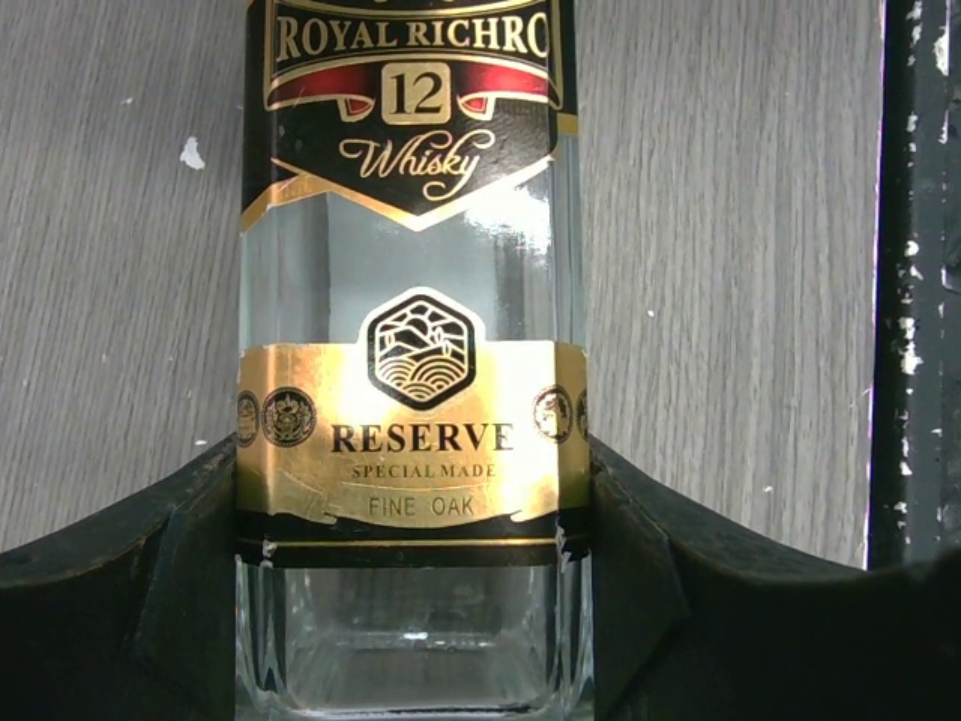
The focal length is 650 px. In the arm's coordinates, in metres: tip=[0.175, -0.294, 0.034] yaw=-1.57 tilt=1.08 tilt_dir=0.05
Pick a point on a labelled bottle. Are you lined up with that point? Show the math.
Labelled bottle: pixel (416, 469)
Where the gripper would land, going straight down: (412, 442)
Gap right in the picture ~ 0.005 m
Gap up in the picture ~ -0.009 m
Picture right, in the arm's axes = (cos(yaw), sin(yaw)) = (cos(-1.57), sin(-1.57)) = (0.001, -1.000)
Picture up, in the arm's axes = (-sin(yaw), cos(yaw)) = (1.000, 0.001)
Move = gap right * picture right + gap up * picture up = 0.005 * (0.001, -1.000) + (-0.009) * (1.000, 0.001) = (-0.009, -0.005) m
Goal = tip + move = (0.175, -0.294) + (-0.009, -0.005) = (0.166, -0.299) m
Length of the move = sqrt((-0.009)**2 + (-0.005)**2) = 0.010 m
Lined up (within 0.02 m)? 0.010 < 0.02, so yes
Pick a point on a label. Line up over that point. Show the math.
Label: pixel (412, 98)
Where the gripper would land, going straight down: (412, 442)
Gap right in the picture ~ 0.005 m
Gap up in the picture ~ 0.056 m
Picture right, in the arm's axes = (cos(yaw), sin(yaw)) = (cos(-1.57), sin(-1.57)) = (0.001, -1.000)
Picture up, in the arm's axes = (-sin(yaw), cos(yaw)) = (1.000, 0.001)
Move = gap right * picture right + gap up * picture up = 0.005 * (0.001, -1.000) + 0.056 * (1.000, 0.001) = (0.056, -0.005) m
Goal = tip + move = (0.175, -0.294) + (0.056, -0.005) = (0.231, -0.299) m
Length of the move = sqrt(0.056**2 + (-0.005)**2) = 0.056 m
Already lined up (within 0.02 m)? 0.056 >= 0.02, so no
